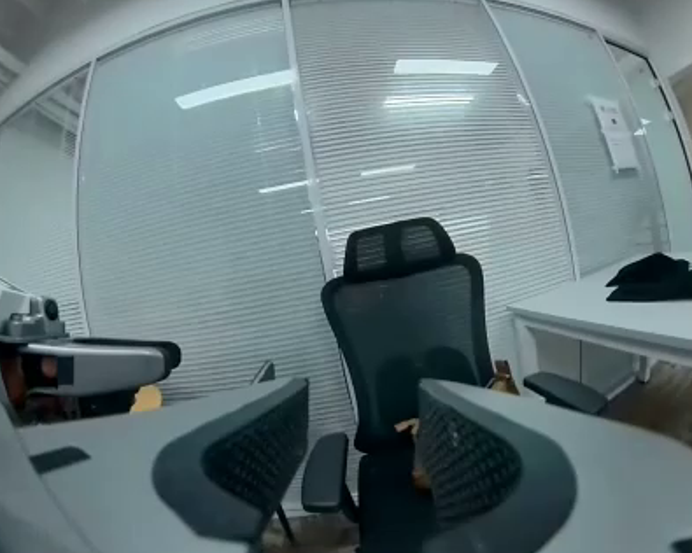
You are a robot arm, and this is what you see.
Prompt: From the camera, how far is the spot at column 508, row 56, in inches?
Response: About 37.6 in from the camera.

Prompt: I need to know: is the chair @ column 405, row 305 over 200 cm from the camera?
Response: no

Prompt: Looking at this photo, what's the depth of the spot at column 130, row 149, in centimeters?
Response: The camera is 87.6 cm from the spot at column 130, row 149.

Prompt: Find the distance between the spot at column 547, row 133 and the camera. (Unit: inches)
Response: It's 38.5 in away.

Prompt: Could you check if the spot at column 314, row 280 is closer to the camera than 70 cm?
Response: no

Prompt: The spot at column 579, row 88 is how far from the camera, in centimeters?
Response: It's roughly 98.5 cm from the lens.

